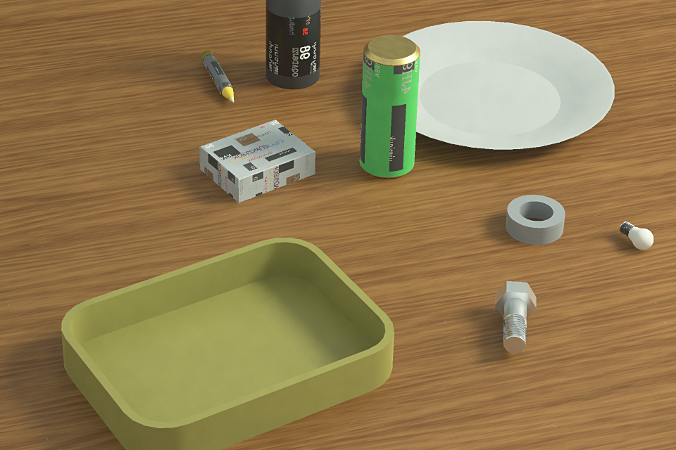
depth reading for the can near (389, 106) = 180 cm
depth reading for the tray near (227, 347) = 163 cm
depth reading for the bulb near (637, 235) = 176 cm
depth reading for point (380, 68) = 178 cm
